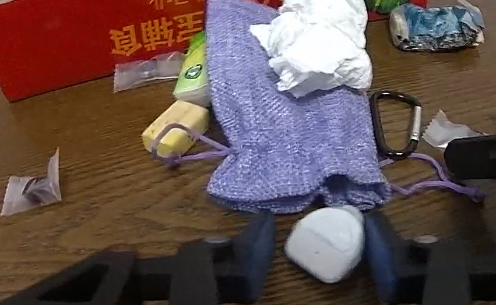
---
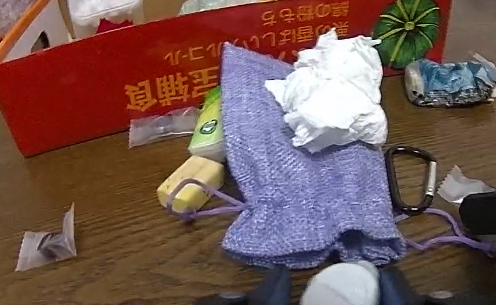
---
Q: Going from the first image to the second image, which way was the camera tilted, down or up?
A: Up
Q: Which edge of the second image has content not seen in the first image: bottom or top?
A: Top
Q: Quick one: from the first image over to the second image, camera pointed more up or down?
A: Up
